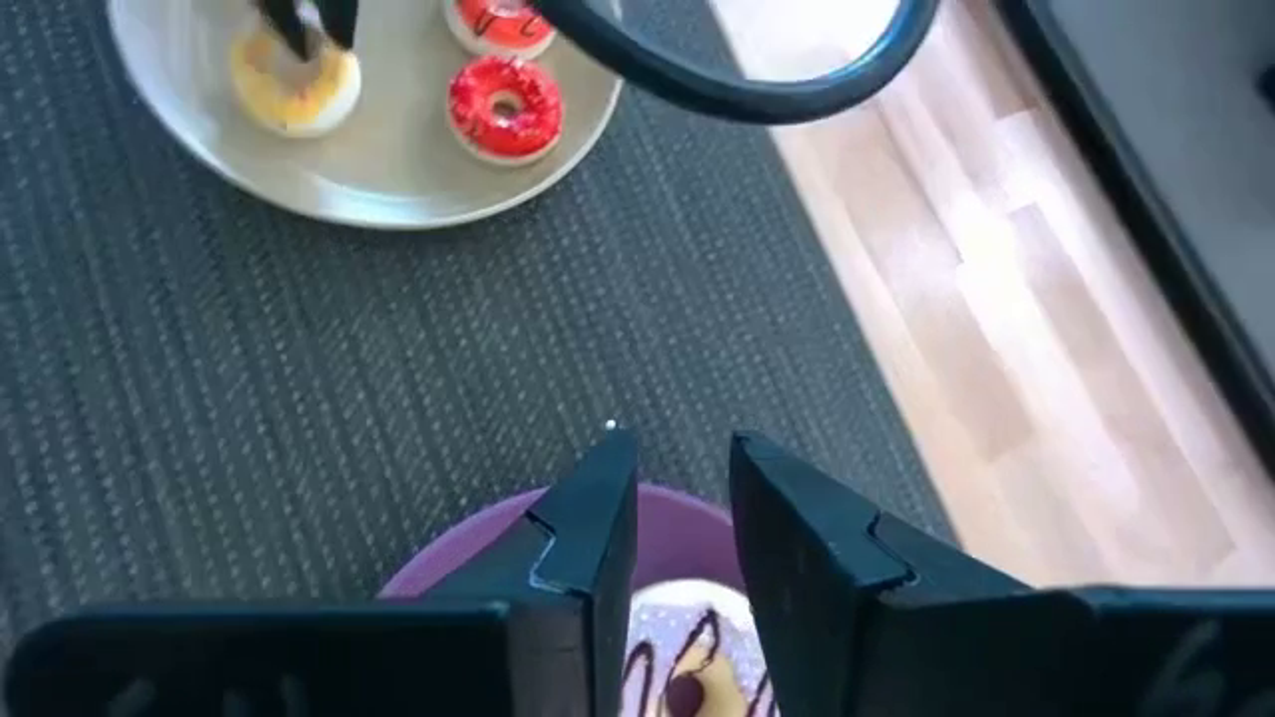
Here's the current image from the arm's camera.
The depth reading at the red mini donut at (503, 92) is 280 mm.
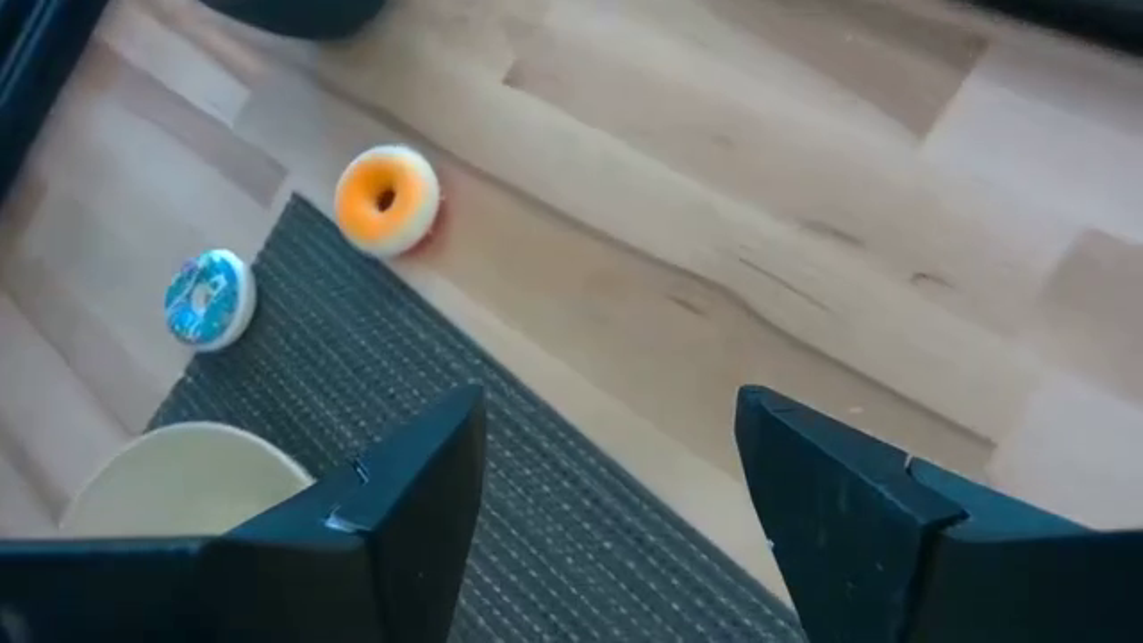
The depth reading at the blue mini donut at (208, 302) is 281 mm.
